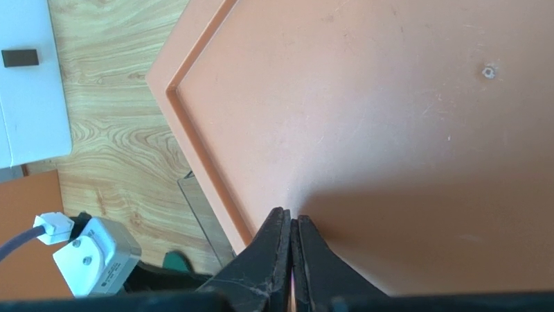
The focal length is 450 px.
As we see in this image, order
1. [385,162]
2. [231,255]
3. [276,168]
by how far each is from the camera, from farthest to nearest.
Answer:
1. [231,255]
2. [276,168]
3. [385,162]

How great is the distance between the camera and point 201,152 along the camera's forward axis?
7.04 inches

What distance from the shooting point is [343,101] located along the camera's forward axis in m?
0.129

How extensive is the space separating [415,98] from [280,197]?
0.205ft

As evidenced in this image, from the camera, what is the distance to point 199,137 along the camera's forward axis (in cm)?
18.0

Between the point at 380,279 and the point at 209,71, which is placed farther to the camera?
the point at 209,71

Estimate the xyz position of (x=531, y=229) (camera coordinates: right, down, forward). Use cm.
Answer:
(5.9, 1.7, 9.9)

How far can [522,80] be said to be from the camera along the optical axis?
95 millimetres

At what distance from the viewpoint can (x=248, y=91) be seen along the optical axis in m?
0.156

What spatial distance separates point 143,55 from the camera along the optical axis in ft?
1.506

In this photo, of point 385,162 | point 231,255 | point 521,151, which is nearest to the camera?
point 521,151

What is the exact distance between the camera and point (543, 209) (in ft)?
0.317

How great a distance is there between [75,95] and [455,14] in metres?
0.575

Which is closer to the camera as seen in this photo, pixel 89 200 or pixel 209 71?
pixel 209 71

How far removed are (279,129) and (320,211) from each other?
31 mm

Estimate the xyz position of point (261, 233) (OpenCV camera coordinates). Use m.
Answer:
(-0.004, 0.021, 0.120)

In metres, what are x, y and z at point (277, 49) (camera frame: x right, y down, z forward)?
(0.000, -0.034, 0.142)

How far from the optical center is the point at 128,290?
36.3cm

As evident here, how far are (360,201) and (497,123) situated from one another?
0.153 feet

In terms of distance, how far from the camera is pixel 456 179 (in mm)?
110

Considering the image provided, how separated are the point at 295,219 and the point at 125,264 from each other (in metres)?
0.221

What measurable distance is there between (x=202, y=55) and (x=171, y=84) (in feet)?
0.068

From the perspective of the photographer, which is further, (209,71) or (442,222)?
(209,71)
